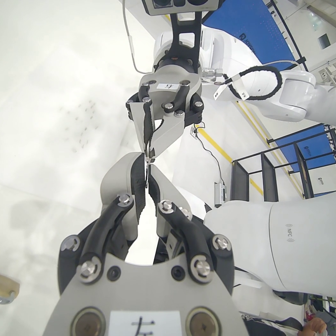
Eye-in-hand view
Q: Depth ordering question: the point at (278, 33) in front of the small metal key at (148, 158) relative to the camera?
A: No
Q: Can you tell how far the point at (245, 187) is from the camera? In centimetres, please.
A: About 241.4 centimetres
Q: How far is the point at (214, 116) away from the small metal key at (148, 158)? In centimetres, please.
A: About 265.1 centimetres
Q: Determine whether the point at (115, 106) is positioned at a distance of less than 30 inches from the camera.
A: Yes
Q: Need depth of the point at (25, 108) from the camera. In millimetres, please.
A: About 214 millimetres
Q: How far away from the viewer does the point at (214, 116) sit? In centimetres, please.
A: About 253.7 centimetres
